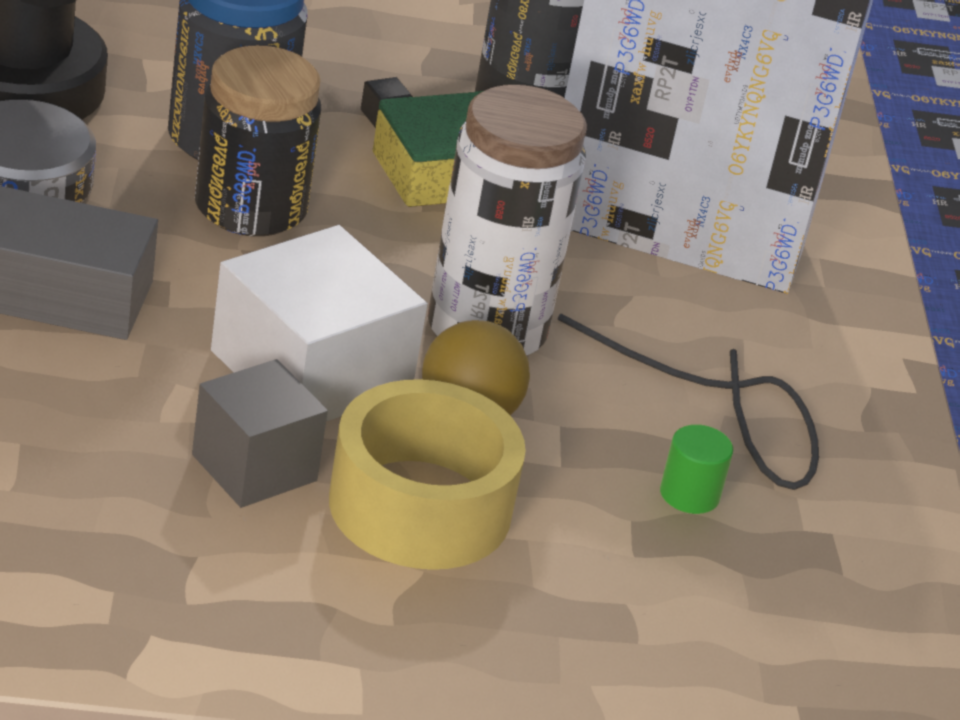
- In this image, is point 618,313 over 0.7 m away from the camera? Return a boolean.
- true
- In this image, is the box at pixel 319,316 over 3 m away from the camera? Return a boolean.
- false
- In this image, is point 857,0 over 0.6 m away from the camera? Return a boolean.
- true
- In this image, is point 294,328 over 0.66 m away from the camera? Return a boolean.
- true
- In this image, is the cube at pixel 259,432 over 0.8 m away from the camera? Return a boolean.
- true
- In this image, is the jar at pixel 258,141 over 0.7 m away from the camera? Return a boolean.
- true
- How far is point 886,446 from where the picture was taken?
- about 1.47 m
